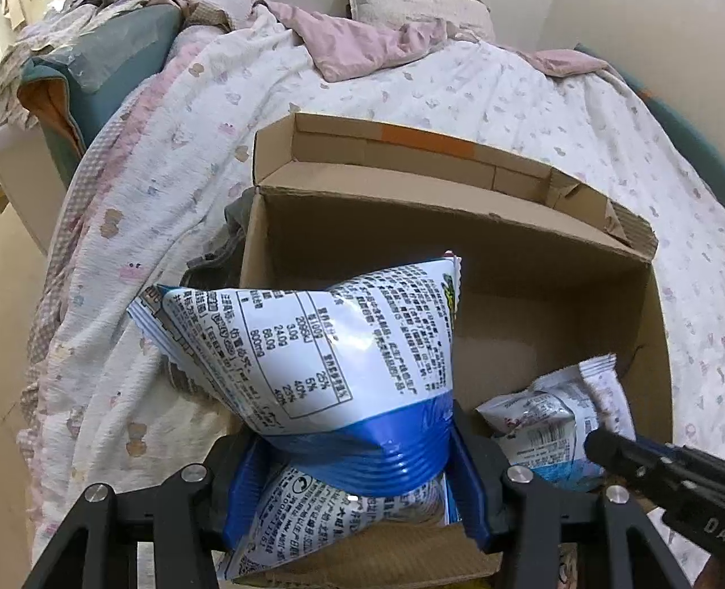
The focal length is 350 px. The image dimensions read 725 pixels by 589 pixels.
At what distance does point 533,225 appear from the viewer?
0.185m

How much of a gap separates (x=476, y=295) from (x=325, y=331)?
227mm

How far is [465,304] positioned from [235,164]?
30.5cm

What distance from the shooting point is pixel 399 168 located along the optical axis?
0.336 metres

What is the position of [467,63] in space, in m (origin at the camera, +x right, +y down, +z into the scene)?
(0.246, -0.544, 0.663)

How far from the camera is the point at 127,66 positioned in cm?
31.2

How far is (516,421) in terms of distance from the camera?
0.211 metres

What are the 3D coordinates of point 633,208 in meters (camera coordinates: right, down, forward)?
(0.486, -0.165, 0.478)

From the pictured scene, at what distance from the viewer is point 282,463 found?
0.292 ft

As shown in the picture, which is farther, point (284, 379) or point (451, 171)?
point (451, 171)

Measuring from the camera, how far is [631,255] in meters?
0.200

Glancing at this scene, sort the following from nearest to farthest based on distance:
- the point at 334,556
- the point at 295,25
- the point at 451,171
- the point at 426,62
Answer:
the point at 334,556
the point at 451,171
the point at 295,25
the point at 426,62

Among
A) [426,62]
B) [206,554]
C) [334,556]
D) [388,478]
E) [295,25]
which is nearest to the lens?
[206,554]

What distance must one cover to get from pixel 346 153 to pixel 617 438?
0.318 m

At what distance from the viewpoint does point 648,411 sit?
0.188m

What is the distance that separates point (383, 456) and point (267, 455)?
0.039 m

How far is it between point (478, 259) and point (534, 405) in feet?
0.350

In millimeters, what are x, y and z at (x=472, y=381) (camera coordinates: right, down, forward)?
(84, 66, 253)

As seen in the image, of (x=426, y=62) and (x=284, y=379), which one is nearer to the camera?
(x=284, y=379)

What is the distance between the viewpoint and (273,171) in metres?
0.209

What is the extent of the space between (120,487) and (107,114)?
384 mm

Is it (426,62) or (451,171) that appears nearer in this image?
(451,171)

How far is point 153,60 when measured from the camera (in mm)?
394
